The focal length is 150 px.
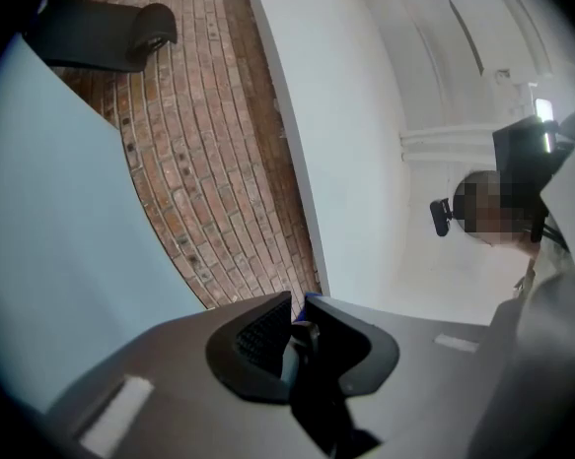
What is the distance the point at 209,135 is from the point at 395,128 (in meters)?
1.52

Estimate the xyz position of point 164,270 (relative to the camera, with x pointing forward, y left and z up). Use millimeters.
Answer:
(442, 436, -148)

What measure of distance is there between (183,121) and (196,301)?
0.76 meters

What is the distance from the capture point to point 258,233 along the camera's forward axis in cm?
73.3

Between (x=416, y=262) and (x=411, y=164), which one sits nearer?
(x=411, y=164)

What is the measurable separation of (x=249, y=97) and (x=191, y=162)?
0.39 m

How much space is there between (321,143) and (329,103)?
0.786 ft

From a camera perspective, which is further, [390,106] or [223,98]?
[390,106]

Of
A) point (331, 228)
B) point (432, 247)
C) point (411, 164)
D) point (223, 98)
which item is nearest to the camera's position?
point (223, 98)

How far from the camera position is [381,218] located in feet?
3.66

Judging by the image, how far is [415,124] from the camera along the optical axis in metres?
1.04

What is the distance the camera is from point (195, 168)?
51.3 cm

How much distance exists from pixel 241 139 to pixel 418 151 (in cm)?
168.3

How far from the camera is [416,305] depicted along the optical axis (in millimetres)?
1422

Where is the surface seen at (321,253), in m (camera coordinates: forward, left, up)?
(0.839, -0.192, -0.140)

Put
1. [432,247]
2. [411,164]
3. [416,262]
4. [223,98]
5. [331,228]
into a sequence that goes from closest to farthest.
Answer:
[223,98], [331,228], [411,164], [432,247], [416,262]

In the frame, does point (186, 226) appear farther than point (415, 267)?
No

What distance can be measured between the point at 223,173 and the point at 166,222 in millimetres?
300

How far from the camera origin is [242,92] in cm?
50.5

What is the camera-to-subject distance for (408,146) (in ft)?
3.77

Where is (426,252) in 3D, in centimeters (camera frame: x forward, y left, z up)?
(155.0, -187.8, -33.9)

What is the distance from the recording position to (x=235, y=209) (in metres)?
0.64

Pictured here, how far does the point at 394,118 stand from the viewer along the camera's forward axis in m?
0.99
